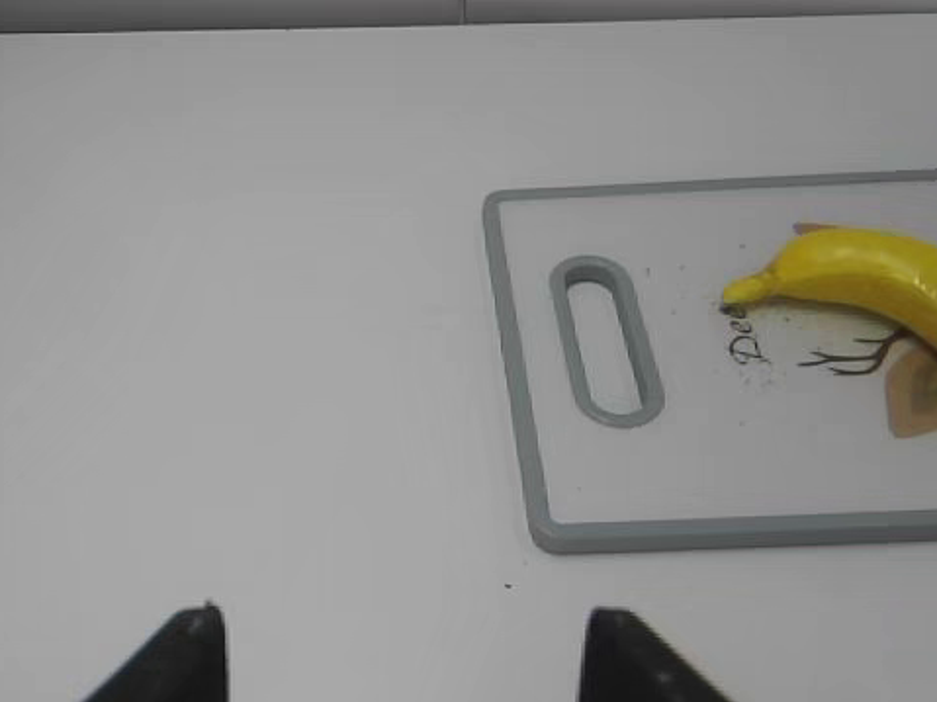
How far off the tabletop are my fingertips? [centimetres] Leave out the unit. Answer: 21.8
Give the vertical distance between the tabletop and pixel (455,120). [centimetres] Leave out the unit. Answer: 0.0
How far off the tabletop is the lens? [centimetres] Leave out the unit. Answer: 33.1
